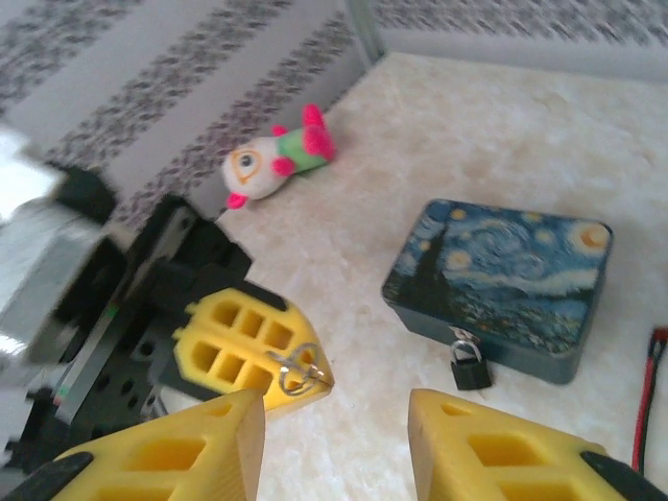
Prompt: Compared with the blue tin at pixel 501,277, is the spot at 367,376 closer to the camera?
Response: no

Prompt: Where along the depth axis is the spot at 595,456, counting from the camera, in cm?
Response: Its depth is about 6.3 cm.

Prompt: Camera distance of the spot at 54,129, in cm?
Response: 58.6 cm from the camera.

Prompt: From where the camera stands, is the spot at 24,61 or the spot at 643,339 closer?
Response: The spot at 643,339, it seems.

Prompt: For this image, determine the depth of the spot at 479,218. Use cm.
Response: About 40.1 cm.

